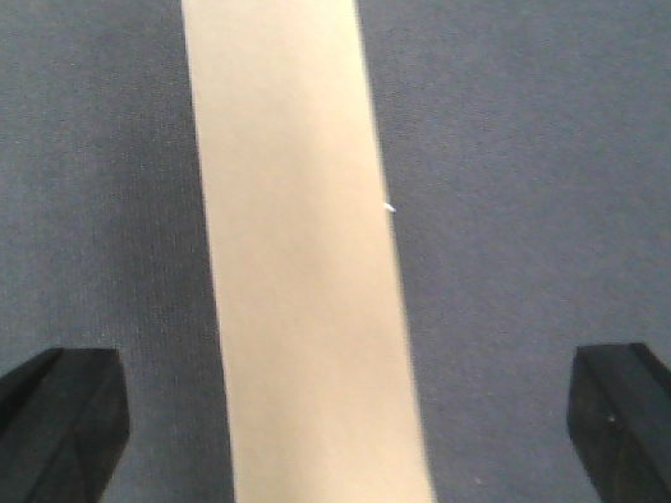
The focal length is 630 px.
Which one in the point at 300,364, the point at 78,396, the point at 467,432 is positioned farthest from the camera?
the point at 467,432

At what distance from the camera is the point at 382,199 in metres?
0.187

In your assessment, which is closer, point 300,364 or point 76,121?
point 300,364

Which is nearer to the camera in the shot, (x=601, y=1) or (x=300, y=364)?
(x=300, y=364)

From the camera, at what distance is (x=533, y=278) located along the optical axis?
1.105 feet

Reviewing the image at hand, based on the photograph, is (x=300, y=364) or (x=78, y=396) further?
(x=300, y=364)

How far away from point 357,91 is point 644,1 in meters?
0.250

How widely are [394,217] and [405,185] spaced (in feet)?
0.090

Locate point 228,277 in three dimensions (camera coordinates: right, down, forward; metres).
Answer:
(-0.030, 0.007, 0.181)

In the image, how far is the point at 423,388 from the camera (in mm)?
329

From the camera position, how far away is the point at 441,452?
1.072 feet

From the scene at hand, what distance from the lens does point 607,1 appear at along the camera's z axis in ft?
1.158

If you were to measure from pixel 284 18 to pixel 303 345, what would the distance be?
0.101 meters

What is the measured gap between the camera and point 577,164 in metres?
0.343

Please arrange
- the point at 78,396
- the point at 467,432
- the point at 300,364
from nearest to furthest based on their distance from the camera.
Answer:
the point at 78,396 → the point at 300,364 → the point at 467,432

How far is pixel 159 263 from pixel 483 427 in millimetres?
185

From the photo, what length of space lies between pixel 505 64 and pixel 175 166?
189 mm

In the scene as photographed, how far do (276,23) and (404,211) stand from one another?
0.160 meters

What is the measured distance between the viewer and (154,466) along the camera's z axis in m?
0.322

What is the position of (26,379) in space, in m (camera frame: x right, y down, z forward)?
(-0.049, 0.020, 0.104)

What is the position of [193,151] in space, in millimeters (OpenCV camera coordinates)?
(-76, -54, 337)

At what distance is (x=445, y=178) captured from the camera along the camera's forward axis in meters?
0.339

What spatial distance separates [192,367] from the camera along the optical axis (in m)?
0.327
